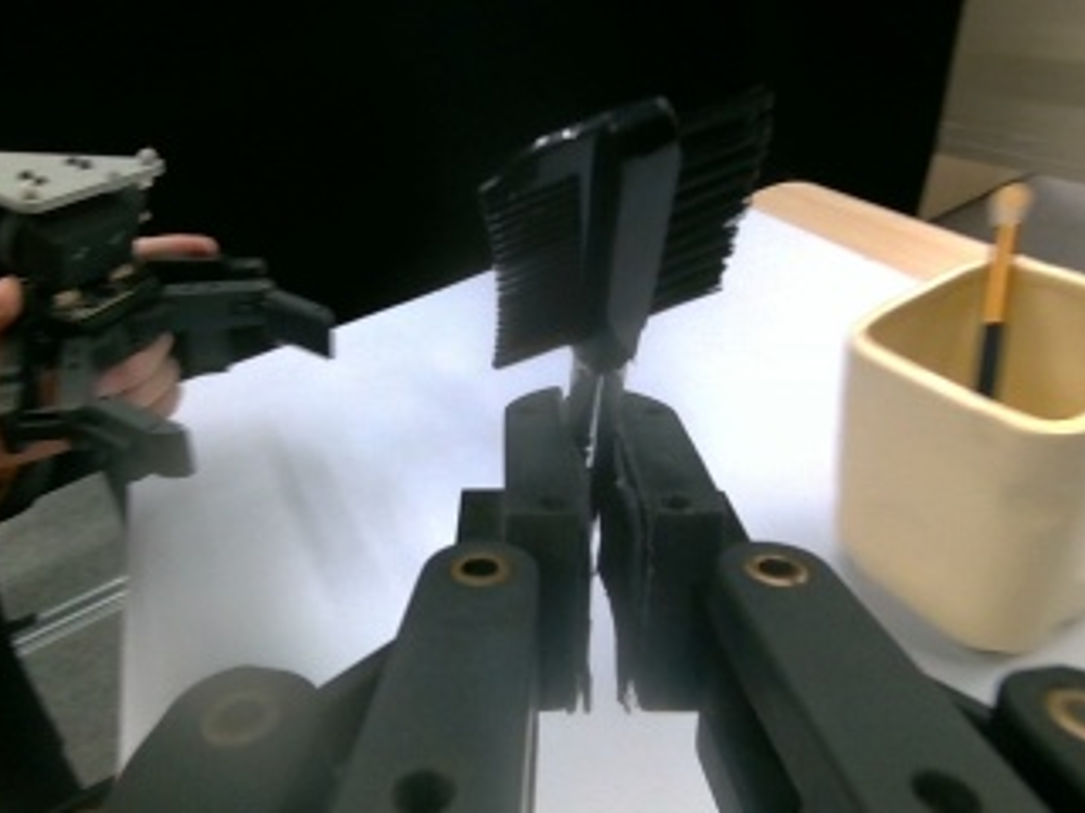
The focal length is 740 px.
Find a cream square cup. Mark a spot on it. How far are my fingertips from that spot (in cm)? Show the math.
Where the fingertips would meet: pixel (575, 447), depth ≈ 11.2 cm
Cream square cup: pixel (1005, 489), depth ≈ 21.2 cm
Ahead = object depth − fingertip depth = 21.2 − 11.2 = 10.0 cm
Right of the fingertips ≈ 13.3 cm
Down from the fingertips ≈ 1.8 cm
Straight-line distance = √(ahead² + right² + down²) = √(10.0² + 13.3² + 1.8²) = 16.7 cm
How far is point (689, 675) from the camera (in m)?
0.078
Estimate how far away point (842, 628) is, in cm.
6.1
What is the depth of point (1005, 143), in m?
1.417
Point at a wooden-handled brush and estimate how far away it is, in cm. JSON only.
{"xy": [1012, 201], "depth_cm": 25.6}
